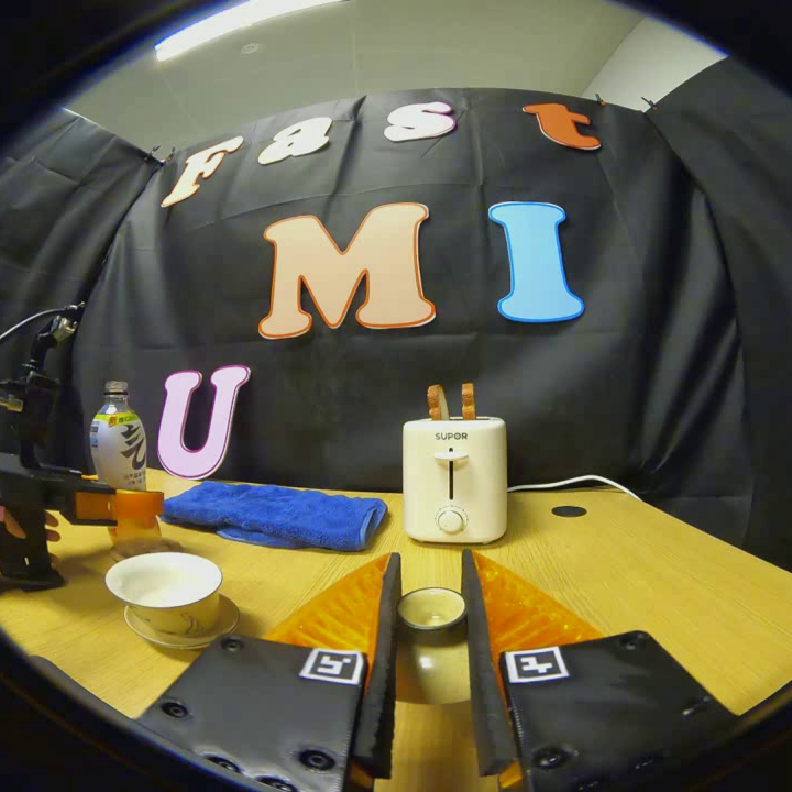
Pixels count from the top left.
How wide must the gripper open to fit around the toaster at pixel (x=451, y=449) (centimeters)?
That'd be about 12.8 centimeters.

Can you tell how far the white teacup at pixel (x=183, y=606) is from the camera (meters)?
Approximately 0.137 meters.

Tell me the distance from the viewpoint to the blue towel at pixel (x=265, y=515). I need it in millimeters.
The depth is 416 millimeters.

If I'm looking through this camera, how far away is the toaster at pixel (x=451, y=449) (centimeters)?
About 40.2 centimeters from the camera.

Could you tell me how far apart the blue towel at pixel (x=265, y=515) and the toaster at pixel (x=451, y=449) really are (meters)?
0.274 meters or so.

